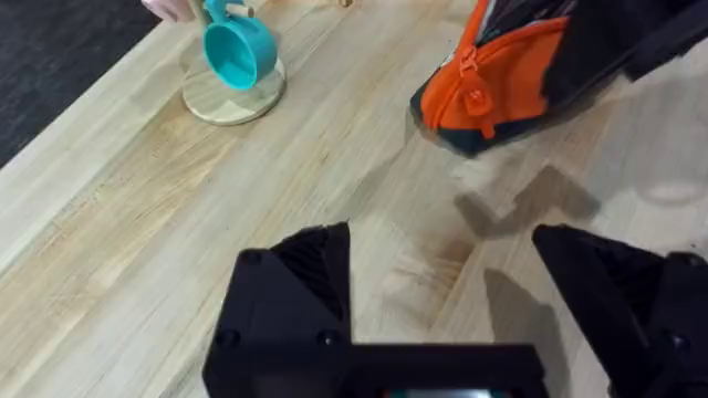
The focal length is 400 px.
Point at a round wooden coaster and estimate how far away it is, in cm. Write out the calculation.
Location: (222, 105)
Edges: (182, 88), (282, 93)
Size in the image = √((282 - 182)² + (93 - 88)²) = 100 px
True size ≈ 10.0 cm
Depth = focal length × true size / size in the image = 400 × 10.0 / 100 = 40.0 cm
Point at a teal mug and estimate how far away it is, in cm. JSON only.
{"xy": [239, 40], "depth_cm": 33.5}
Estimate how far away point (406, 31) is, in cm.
41.2
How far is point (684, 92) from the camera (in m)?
0.35
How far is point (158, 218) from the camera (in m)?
0.34
